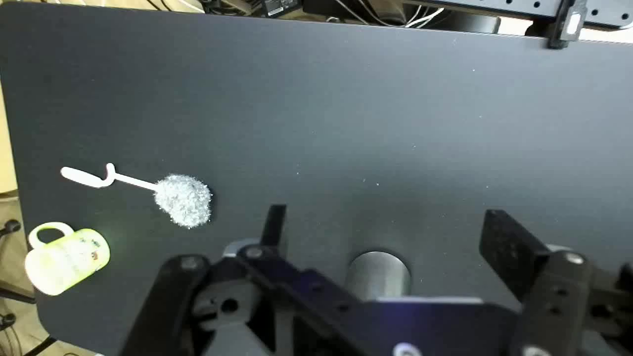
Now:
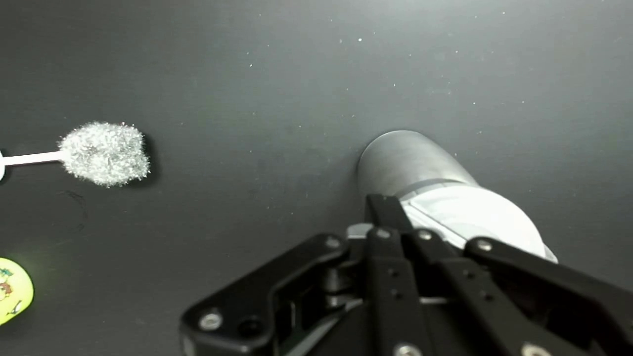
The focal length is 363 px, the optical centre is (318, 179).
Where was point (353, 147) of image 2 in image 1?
[352, 250]
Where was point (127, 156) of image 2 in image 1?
[198, 211]
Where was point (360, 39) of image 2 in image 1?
[378, 185]
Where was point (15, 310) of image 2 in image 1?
[95, 270]
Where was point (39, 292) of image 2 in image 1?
[111, 262]
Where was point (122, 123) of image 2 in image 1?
[200, 182]
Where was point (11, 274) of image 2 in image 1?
[99, 245]
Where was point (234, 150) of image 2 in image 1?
hidden
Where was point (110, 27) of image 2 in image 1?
[210, 116]
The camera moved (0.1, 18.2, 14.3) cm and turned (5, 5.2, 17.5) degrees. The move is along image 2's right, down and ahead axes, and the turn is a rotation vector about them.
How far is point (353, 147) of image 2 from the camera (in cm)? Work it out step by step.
Same point in image 1: (352, 250)
Lens distortion: small
Without the rotation = (352, 250) rotated by (-5, -5.2, -17.5) degrees = (345, 274)
Disparity in y = 274 - 147 = 127 px
Pixels from centre = 274 - 179 = 95 px
Depth = (focal length × move down - pixels from centre × move ahead) / disparity = (363 × 18.2 - 95 × 14.3) / 127 = (6606.6 - 1358.5) / 127 = 5248.1 / 127 = 41.3 cm
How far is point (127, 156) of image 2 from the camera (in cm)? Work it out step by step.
Same point in image 1: (198, 211)
Lens distortion: small
Without the rotation = (198, 211) rotated by (-5, -5.2, -17.5) degrees = (180, 286)
Disparity in y = 286 - 156 = 130 px
Pixels from centre = 286 - 179 = 107 px
Depth = (focal length × move down - pixels from centre × move ahead) / disparity = (363 × 18.2 - 107 × 14.3) / 130 = (6606.6 - 1530.1) / 130 = 5076.5 / 130 = 39.0 cm
